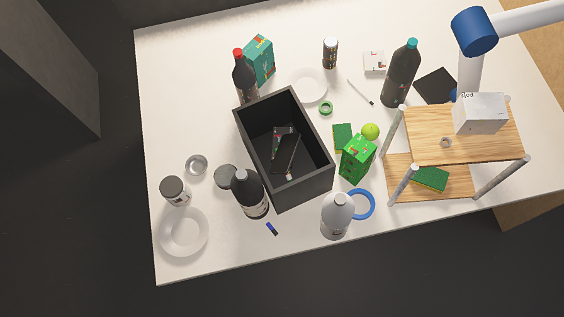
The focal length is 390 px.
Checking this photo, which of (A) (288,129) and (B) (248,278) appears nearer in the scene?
(A) (288,129)

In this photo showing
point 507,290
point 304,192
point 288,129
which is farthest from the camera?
point 507,290

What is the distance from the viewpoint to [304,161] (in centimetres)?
135.3

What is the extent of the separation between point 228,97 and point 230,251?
573mm

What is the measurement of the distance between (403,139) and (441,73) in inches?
11.66

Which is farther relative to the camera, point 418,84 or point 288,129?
point 418,84

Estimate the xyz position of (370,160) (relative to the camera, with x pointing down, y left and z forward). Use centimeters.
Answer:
(0.7, -27.0, 120.4)

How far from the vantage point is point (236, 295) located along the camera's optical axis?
189.7cm

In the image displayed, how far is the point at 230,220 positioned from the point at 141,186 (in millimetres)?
1042

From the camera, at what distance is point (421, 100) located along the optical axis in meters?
1.419

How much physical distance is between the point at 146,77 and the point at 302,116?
0.702m

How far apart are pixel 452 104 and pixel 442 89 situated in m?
0.400

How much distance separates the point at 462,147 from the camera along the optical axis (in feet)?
3.242

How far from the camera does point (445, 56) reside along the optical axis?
4.875ft

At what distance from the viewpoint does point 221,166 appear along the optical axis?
4.369ft

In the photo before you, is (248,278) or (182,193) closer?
(182,193)

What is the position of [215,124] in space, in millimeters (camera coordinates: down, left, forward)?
(-122, 241, 1435)

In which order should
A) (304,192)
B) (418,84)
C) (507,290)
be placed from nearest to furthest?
(304,192) → (418,84) → (507,290)

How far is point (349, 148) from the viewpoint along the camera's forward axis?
113.9 centimetres

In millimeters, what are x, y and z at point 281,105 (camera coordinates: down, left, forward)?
(-171, 1, 1287)

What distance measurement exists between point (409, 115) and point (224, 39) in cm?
87.0

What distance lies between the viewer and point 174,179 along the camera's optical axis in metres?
1.242

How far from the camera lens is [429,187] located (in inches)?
49.41
